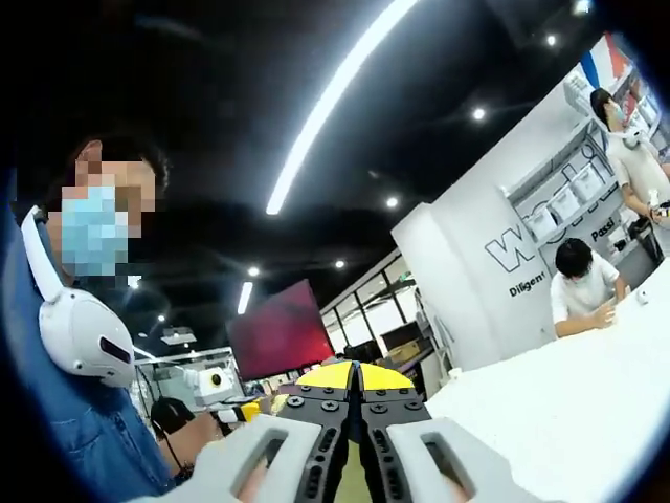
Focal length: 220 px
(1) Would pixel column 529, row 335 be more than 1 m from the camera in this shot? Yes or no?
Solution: yes
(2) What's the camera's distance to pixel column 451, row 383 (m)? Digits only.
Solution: 1.03
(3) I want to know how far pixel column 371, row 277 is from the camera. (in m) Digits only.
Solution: 5.00
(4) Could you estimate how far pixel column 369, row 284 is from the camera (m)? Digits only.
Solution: 5.09
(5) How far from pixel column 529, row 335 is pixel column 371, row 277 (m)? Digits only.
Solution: 3.55
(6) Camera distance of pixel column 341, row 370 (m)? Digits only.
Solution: 0.09
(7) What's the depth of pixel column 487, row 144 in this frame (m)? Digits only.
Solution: 2.35
